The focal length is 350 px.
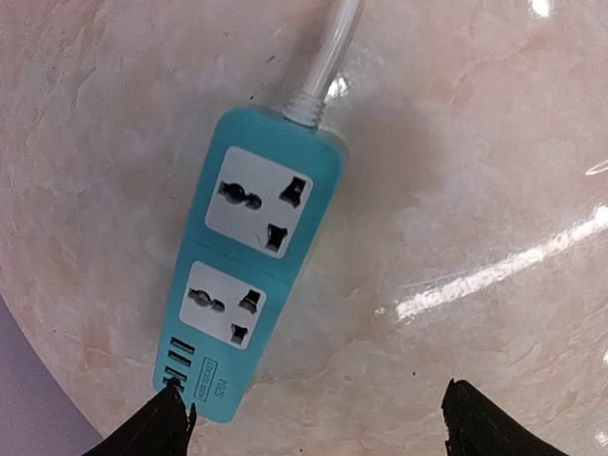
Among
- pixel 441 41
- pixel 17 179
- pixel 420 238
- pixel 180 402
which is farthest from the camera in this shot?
pixel 17 179

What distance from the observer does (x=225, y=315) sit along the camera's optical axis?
14.5 cm

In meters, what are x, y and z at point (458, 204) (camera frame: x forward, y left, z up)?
(0.145, -0.068, 0.010)

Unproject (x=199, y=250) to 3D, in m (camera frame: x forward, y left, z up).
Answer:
(0.137, 0.042, -0.009)

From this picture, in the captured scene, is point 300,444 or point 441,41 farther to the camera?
point 300,444

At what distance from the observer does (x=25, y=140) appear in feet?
0.560

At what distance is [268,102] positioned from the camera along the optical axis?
144mm

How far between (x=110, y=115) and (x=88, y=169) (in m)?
0.034

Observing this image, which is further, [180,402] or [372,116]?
[372,116]

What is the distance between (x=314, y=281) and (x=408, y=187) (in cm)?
6.2

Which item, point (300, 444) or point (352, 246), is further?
point (300, 444)

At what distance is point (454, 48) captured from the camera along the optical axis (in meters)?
0.124

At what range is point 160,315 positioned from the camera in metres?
0.190

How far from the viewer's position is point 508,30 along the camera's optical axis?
4.60 inches

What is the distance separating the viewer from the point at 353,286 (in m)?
0.164

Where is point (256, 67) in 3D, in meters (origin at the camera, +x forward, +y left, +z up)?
(0.140, 0.021, 0.069)

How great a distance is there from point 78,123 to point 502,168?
0.216m

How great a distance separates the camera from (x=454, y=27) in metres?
0.121

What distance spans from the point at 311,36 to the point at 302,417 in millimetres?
210

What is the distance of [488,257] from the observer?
0.149 metres

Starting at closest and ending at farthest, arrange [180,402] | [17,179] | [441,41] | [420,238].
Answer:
1. [180,402]
2. [441,41]
3. [420,238]
4. [17,179]

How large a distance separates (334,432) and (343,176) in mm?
161

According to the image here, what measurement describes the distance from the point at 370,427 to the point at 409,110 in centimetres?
18.3
